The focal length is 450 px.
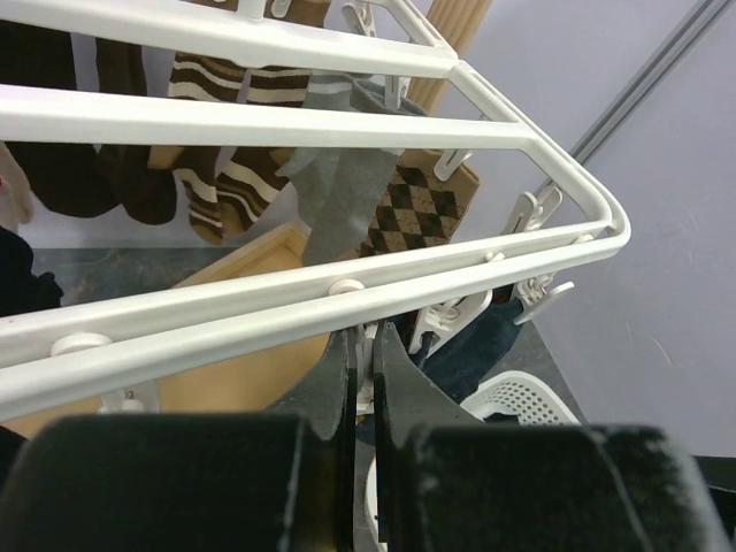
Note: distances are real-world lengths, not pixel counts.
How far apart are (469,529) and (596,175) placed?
905mm

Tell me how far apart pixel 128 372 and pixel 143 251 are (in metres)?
0.661

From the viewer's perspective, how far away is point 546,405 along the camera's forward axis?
0.687 metres

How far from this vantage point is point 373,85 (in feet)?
1.070

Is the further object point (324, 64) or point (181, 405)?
point (181, 405)

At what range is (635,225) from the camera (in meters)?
0.756

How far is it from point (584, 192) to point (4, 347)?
262 millimetres

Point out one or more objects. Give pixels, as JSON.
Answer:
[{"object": "white clip peg", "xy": [368, 374]}]

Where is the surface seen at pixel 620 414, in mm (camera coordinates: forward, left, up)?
(789, -434, -242)

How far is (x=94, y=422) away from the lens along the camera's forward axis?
35mm

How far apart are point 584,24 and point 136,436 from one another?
2.508 feet

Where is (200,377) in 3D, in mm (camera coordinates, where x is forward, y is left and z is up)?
(592, 229, -132)

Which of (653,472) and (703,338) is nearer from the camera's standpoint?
(653,472)

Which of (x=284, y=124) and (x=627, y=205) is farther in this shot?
(x=627, y=205)

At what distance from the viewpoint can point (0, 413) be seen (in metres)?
0.083

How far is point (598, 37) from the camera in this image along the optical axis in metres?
0.648

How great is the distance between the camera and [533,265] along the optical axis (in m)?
0.189

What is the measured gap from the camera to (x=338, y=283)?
13.6 centimetres
